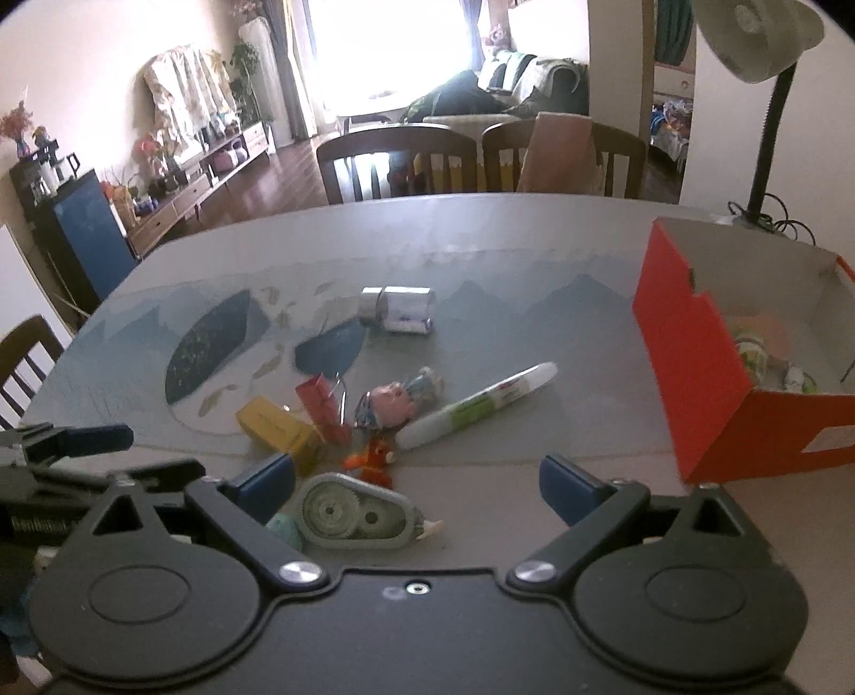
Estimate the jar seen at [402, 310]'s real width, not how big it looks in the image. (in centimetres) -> 4.0cm.
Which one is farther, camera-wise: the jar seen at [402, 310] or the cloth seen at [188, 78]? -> The cloth.
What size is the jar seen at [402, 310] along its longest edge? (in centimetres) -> 6.7cm.
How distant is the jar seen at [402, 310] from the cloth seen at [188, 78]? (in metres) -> 3.746m.
